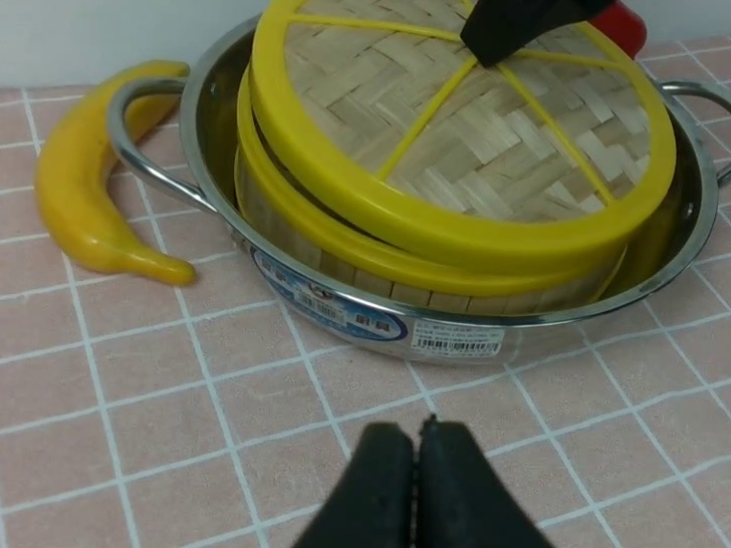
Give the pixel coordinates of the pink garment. no pink garment in this image
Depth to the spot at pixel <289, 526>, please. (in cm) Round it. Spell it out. thirty-seven centimetres
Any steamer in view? yes
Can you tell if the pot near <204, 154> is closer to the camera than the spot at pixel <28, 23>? yes
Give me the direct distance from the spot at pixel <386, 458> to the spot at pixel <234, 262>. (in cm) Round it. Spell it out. thirty-eight centimetres
